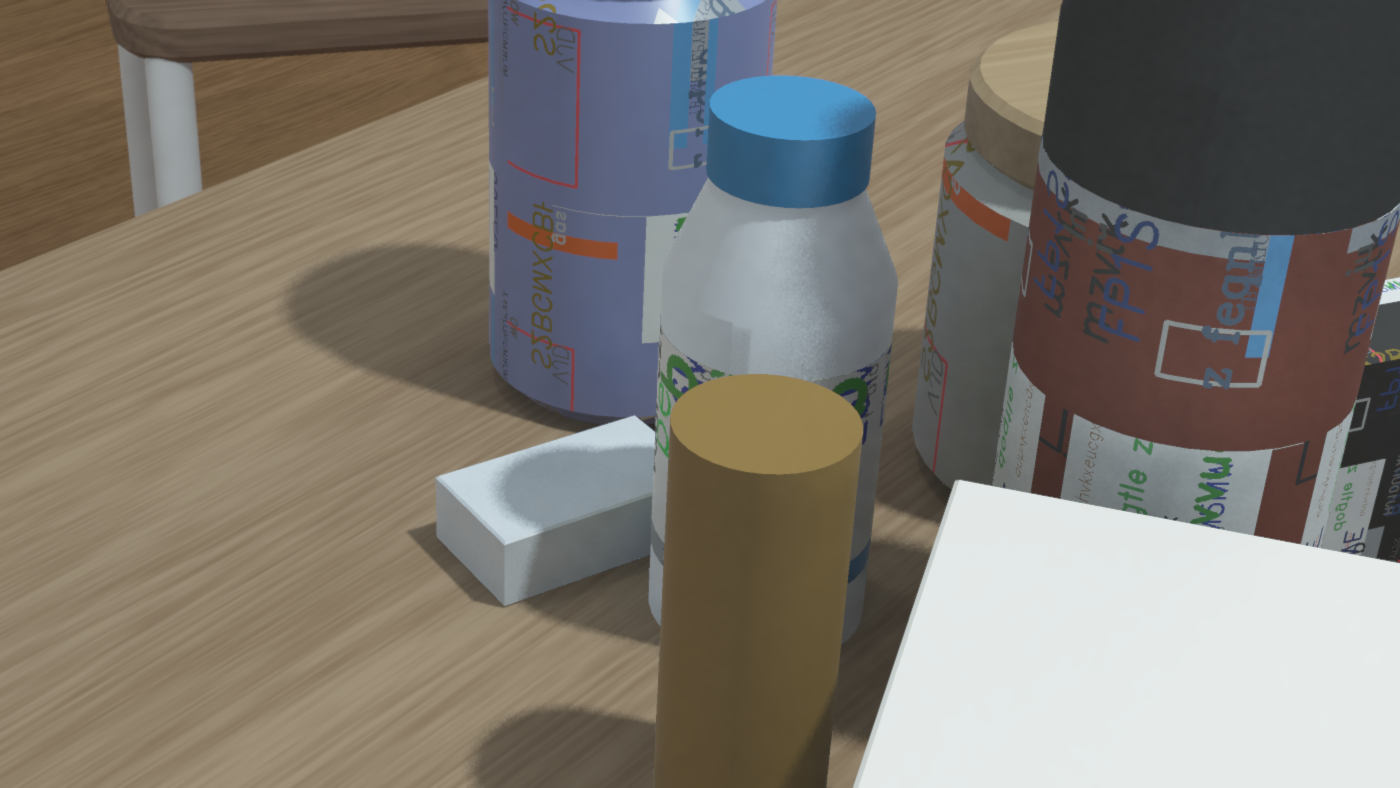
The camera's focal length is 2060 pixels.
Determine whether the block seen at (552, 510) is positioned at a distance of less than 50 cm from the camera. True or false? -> true
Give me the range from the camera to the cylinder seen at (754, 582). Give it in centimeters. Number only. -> 33.0
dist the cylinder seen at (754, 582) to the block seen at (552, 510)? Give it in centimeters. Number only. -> 9.9
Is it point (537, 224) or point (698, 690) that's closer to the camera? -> point (698, 690)
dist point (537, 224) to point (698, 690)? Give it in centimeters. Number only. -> 14.6
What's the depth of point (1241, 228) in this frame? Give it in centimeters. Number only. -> 31.9
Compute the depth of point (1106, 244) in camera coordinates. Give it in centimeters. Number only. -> 33.1
